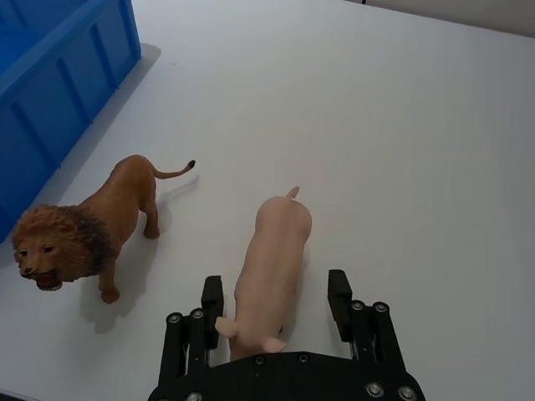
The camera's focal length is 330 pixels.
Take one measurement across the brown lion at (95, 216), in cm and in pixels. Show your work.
Real span ≈ 7.8 cm
Edges: (48, 290), (136, 154)
Span in the image = √((136 − 48)² + (290 − 154)²) = 162 px
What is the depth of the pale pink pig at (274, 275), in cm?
16.5
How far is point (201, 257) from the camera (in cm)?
19.6
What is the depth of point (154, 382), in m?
0.16
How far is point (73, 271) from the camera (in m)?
0.13
